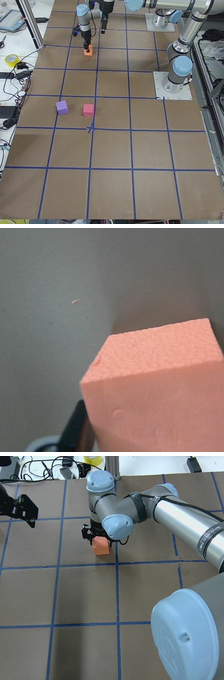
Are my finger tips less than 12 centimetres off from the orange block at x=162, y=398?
Yes
